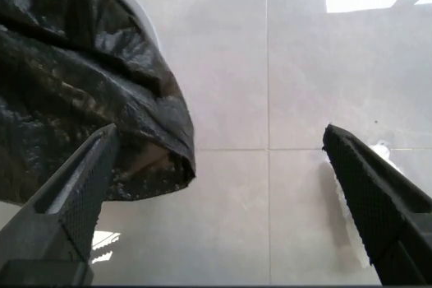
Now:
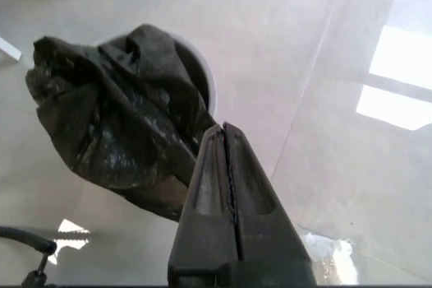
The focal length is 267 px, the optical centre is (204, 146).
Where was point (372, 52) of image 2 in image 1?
out of view
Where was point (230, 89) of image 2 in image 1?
[182, 28]
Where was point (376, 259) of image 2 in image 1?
[416, 150]
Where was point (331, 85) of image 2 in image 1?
out of view
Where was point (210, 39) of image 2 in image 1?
out of view
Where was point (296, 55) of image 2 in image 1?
out of view
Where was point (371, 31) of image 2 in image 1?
out of view
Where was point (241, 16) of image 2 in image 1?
out of view
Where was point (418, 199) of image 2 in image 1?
out of view
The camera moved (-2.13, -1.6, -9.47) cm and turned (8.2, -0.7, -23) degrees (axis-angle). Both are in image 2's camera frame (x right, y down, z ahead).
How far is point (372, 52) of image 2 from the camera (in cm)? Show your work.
In image 1: out of view, so can't triangulate
Depth by eye ≈ 60.2 cm
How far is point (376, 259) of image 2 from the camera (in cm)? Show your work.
In image 1: (416, 150)
Lens distortion: small
Without the rotation = (416, 150) rotated by (-8.2, 0.7, 23) degrees = (402, 275)
Disparity in x = 402 - 376 = 26 px
Pixels from centre = 402 - 204 = 198 px
Depth = (focal length * move right - pixels from centre * move ahead) / disparity = (267 * (-2.13) - 198 * (-9.47)) / 26 = (-568.71 - (-1875.06)) / 26 = 1306.35 / 26 = 50.2 cm
